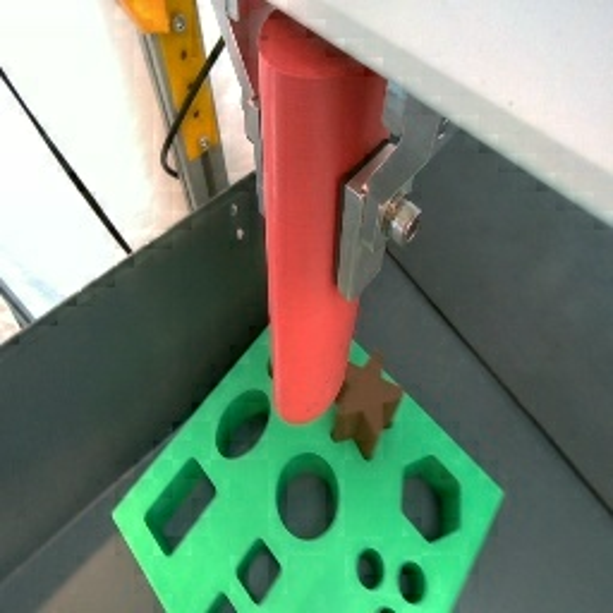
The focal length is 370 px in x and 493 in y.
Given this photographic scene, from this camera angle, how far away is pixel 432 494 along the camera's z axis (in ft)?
1.149

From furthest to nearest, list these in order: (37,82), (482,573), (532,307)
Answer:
1. (532,307)
2. (482,573)
3. (37,82)

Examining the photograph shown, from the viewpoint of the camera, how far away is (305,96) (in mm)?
104

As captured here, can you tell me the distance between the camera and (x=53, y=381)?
0.288 metres

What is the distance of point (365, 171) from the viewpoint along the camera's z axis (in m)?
0.123

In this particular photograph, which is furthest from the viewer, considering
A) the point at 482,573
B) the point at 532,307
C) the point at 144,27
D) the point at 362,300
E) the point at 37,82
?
the point at 362,300

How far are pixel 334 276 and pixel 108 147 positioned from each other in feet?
0.953

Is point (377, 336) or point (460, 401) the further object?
point (377, 336)

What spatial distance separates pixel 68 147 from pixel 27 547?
0.874 ft

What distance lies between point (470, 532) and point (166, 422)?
0.283 meters

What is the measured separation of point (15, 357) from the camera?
26.5 cm

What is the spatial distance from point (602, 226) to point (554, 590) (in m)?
0.248

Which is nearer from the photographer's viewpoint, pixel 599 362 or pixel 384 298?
pixel 599 362

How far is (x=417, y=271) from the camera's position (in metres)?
0.449

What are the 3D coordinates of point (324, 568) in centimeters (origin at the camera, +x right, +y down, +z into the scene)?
(1.9, 15.1, 28.5)

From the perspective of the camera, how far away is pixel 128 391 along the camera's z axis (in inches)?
13.07

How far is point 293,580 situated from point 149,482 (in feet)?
0.435

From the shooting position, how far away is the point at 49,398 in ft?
0.956

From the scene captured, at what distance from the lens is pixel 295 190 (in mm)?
124

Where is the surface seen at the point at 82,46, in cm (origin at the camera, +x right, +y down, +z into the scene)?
(-17.5, -15.8, 29.9)

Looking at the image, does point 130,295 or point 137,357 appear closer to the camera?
point 130,295

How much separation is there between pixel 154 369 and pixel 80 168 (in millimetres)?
151

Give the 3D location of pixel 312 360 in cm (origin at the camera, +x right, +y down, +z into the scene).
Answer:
(0.6, 1.9, 18.0)
